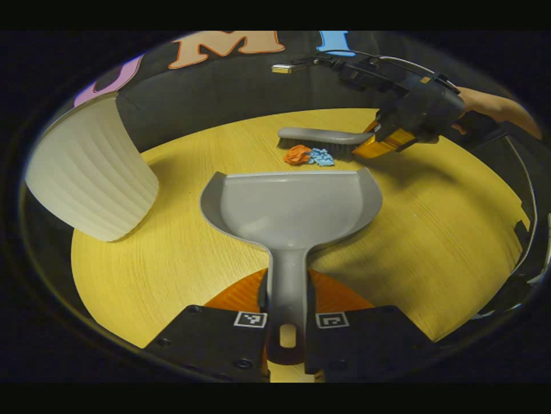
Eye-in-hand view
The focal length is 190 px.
Camera-to-point (283, 319) range? Use millimeters. Digits only. -> 95
Say which is nearer to the lens: point (352, 173) or the yellow counter at (155, 270). -> yellow counter at (155, 270)
Point (232, 169) — depth? Use millimeters. Digits only. -> 296
Along the viewing direction, how far away is the grey dustpan at (290, 204)? Use millimeters. Digits only. -> 212
Give me the direct distance from the yellow counter at (155, 270) to the grey dustpan at (290, 204). Use millimeters. Digits only. -> 195
Can you tell if point (287, 195) is closer to the camera than point (194, 267)? Yes or no? -> No
I want to know how far point (396, 246) is from the camera. Use millimeters. Digits only. -> 168
